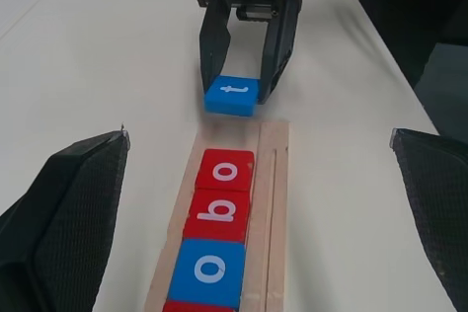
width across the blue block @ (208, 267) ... 3 cm
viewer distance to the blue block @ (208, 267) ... 17 cm
